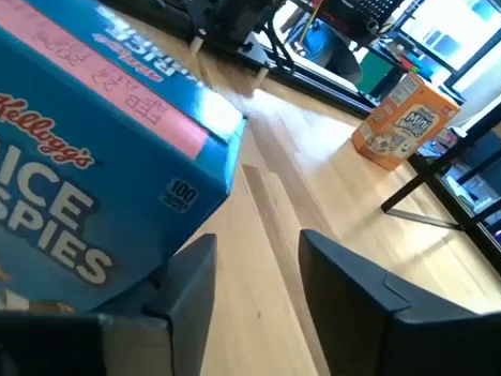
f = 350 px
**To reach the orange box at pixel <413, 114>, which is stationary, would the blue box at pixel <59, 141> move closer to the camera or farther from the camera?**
farther

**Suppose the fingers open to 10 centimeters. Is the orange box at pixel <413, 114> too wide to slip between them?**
no

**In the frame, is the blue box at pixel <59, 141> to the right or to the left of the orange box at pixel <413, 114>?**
left

